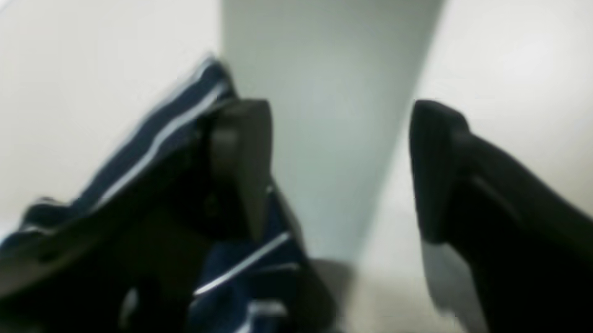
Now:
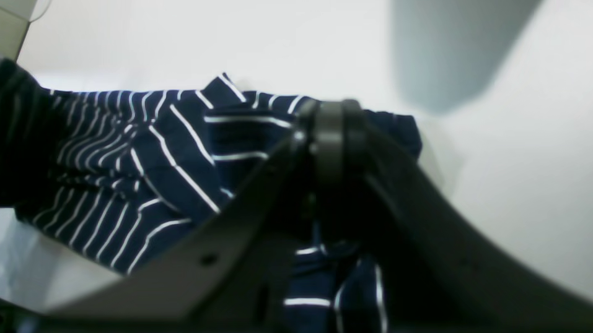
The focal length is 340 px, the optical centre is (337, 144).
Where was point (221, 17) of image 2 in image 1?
[65, 179]
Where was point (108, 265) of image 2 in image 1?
out of view
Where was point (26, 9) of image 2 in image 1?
out of view
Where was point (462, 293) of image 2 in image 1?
on the gripper
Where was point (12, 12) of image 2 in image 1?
out of view
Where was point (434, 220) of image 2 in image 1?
on the gripper
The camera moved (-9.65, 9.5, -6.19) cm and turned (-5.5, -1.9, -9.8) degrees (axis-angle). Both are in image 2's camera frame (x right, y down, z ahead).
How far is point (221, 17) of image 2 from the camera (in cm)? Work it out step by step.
In image 1: (65, 179)
Lens distortion: small
With the camera's turn undone = (65, 179) rotated by (5.5, 1.9, 9.8) degrees = (83, 101)
Disparity in x = 83 − 221 = -138 px
Pixels from centre = 83 − 337 = -254 px
Depth = (focal length × move right − pixels from centre × move ahead) ÷ disparity = (340 × (-9.65) − (-254) × (-6.19)) ÷ (-138) = (-3281 − 1572.26) ÷ (-138) = -4853.26 ÷ (-138) = 35.2 cm
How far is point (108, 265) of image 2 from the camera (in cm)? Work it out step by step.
In image 1: out of view, so can't triangulate
Depth by eye ≈ 29.3 cm
